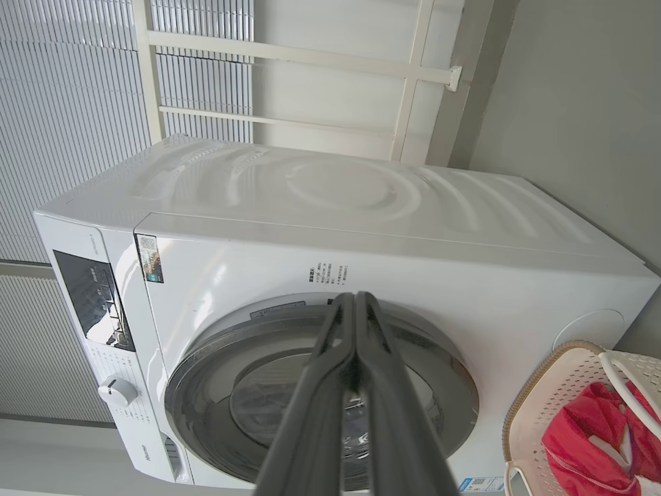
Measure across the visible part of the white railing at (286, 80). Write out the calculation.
Physical size ≈ 100.8 cm
Edges: (141, 80), (458, 80)
Apparent size = 458 - 141 = 317 px
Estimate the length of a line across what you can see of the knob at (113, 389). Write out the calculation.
Physical size ≈ 5.6 cm
Edges: (102, 382), (131, 401)
Apparent size = √((131 - 102)² + (401 - 382)²) = 35 px
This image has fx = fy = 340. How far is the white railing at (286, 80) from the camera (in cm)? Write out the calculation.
Depth = focal length × physical size / apparent size = 340 × 100.8 / 317 = 108.1 cm
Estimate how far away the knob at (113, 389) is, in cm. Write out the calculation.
Depth = focal length × physical size / apparent size = 340 × 5.6 / 35 = 54.4 cm
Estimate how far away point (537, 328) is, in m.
0.477
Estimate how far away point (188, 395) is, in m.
0.476
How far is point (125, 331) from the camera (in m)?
0.482
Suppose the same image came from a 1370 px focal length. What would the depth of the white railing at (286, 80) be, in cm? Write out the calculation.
Depth = focal length × physical size / apparent size = 1370 × 100.8 / 317 = 435.6 cm
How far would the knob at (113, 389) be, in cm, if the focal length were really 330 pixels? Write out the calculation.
Depth = focal length × physical size / apparent size = 330 × 5.6 / 35 = 52.8 cm
